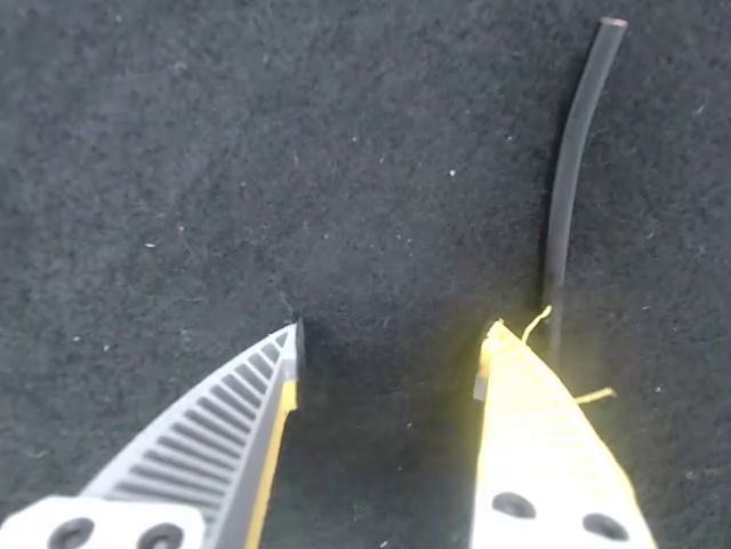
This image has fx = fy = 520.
Under 0.07 m from the camera, point <48, 429>? (Y/N) -> N.
From where this photo was taken, how far away is point <482, 329>? No need to be exact. -> ~0.13 m.
What depth would a depth sensor at the camera report for point <55, 140>? No need to be exact. -> ~0.10 m.
how far away is point <219, 173> from the camera in this shot
No need to be exact. -> ~0.11 m.
